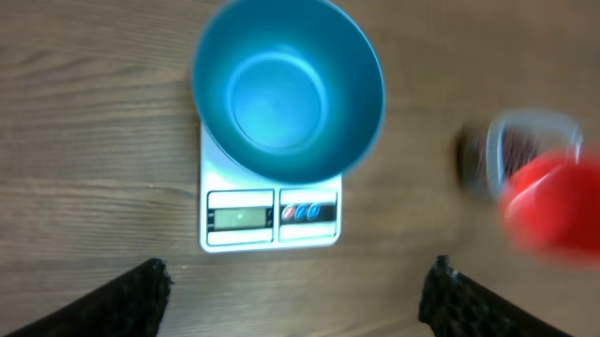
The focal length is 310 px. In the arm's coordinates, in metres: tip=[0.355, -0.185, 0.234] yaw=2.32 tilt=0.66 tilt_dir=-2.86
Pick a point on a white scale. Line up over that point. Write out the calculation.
White scale: at (261, 214)
Going straight down, the gripper lands at: (225, 228)
Error right in the picture ≈ 0.036 m
Error up in the picture ≈ 0.013 m
Picture right, in the arm's axes = (cos(yaw), sin(yaw)) = (cos(2.32), sin(2.32)) = (-0.681, 0.732)
Picture up, in the arm's axes = (-sin(yaw), cos(yaw)) = (-0.732, -0.681)
Move = error right × picture right + error up × picture up = 0.036 × (-0.681, 0.732) + 0.013 × (-0.732, -0.681) = (-0.034, 0.017) m
Goal = tip + move = (0.355, -0.185) + (-0.034, 0.017) = (0.321, -0.168) m
Distance to move = √((-0.034)² + 0.017²) = 0.038 m
Lined up before the move (within 0.02 m)? 0.038 ≥ 0.02, so no
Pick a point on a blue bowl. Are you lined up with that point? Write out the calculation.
Blue bowl: at (288, 90)
Going straight down, the gripper lands at: (225, 228)
Error right in the picture ≈ 0.054 m
Error up in the picture ≈ 0.141 m
Picture right, in the arm's axes = (cos(yaw), sin(yaw)) = (cos(2.32), sin(2.32)) = (-0.681, 0.732)
Picture up, in the arm's axes = (-sin(yaw), cos(yaw)) = (-0.732, -0.681)
Move = error right × picture right + error up × picture up = 0.054 × (-0.681, 0.732) + 0.141 × (-0.732, -0.681) = (-0.140, -0.056) m
Goal = tip + move = (0.355, -0.185) + (-0.140, -0.056) = (0.215, -0.241) m
Distance to move = √((-0.140)² + (-0.056)²) = 0.151 m
Lined up (within 0.02 m)? 0.151 ≥ 0.02, so no
